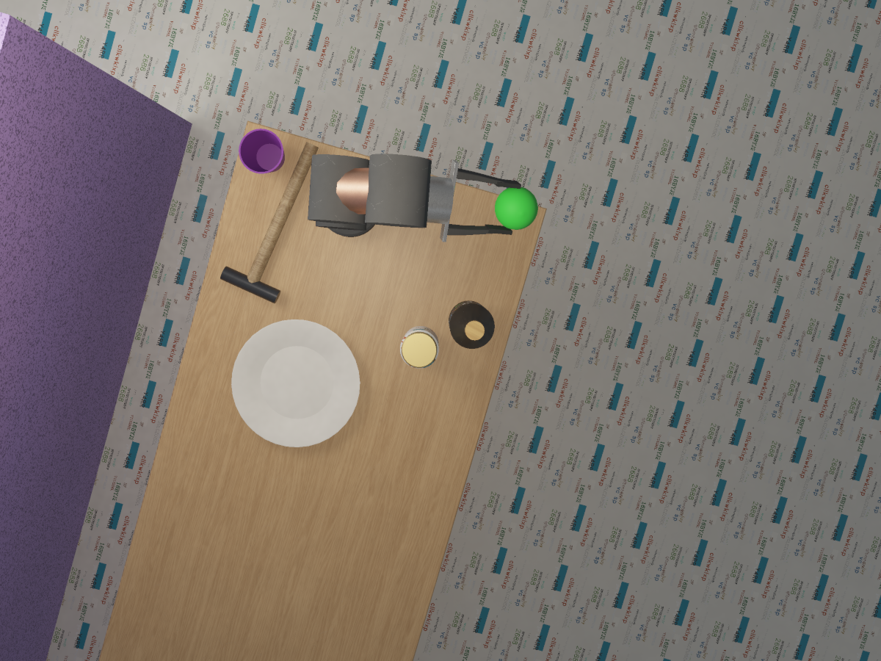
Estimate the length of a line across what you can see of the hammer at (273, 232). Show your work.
Real size ≈ 29.5 cm
Opposite edges: (247, 291), (313, 145)
Size in the image = √((313 - 247)² + (291 - 145)²) = 160 px
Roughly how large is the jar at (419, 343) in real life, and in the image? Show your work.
Real size ≈ 7.4 cm
Opposite edges: (419, 326), (419, 368)
Size in the image = 368 - 326 = 42 px
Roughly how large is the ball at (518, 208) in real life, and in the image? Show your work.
Real size ≈ 6.5 cm
Opposite edges: (495, 208), (537, 208)
Size in the image = 537 - 495 = 42 px
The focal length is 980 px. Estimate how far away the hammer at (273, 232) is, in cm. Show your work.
Distance from the camera = focal length × real size / size in the image = 980 × 29.5 / 160 = 180.7 cm
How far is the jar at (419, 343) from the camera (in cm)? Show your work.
Distance from the camera = focal length × real size / size in the image = 980 × 7.4 / 42 = 172.7 cm
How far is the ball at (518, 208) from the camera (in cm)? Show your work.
Distance from the camera = focal length × real size / size in the image = 980 × 6.5 / 42 = 151.7 cm
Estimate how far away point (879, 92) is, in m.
2.42
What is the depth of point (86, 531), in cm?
247.9
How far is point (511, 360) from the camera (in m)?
2.46
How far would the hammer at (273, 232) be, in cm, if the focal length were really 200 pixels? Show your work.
Distance from the camera = focal length × real size / size in the image = 200 × 29.5 / 160 = 36.9 cm
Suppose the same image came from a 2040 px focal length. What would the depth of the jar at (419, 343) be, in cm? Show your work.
Distance from the camera = focal length × real size / size in the image = 2040 × 7.4 / 42 = 359.4 cm
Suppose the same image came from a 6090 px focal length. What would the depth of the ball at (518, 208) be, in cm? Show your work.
Distance from the camera = focal length × real size / size in the image = 6090 × 6.5 / 42 = 942.5 cm
